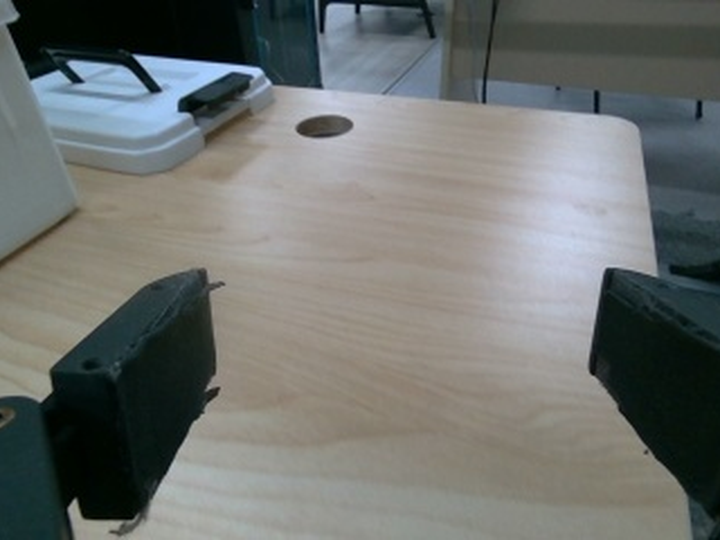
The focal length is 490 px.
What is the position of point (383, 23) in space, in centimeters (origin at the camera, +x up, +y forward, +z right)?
(159.3, 314.7, 15.3)

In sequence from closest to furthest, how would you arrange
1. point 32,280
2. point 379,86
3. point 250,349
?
1. point 250,349
2. point 32,280
3. point 379,86

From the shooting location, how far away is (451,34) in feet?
4.539

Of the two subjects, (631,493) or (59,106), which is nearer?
(631,493)

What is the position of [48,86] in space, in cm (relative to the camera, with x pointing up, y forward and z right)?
(16.9, 45.0, -28.7)

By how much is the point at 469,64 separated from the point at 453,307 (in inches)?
53.13

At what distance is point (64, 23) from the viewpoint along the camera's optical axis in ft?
3.059

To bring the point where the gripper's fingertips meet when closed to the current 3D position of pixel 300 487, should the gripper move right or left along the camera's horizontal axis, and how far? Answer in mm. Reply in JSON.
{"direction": "left", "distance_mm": 31}

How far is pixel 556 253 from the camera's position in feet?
0.887

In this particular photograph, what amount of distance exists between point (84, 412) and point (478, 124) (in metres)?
0.396

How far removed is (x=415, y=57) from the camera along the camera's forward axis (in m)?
2.545

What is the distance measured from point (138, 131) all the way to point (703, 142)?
1.995 m

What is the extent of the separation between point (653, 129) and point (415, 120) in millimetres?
1823

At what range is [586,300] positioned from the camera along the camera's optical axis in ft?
0.787

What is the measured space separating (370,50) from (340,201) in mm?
2625

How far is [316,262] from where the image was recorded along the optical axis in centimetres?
27.4

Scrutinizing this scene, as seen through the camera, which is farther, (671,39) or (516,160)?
(671,39)

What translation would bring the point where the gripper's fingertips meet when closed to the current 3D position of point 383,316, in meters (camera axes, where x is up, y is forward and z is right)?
(-0.016, 0.126, 0.002)

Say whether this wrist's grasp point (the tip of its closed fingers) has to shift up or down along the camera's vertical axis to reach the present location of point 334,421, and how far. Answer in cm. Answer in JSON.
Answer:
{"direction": "down", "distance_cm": 5.4}

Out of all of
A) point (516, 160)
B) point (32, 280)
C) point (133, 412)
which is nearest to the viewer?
point (133, 412)

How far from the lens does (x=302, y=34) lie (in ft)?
6.183

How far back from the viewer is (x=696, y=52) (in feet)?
3.908

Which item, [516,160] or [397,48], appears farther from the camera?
[397,48]

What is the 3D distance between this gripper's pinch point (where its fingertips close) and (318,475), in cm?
9.7

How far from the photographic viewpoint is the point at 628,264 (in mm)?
260

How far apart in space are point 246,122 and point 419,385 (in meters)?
0.315

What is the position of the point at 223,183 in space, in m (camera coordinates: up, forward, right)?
(0.062, 0.349, -0.097)
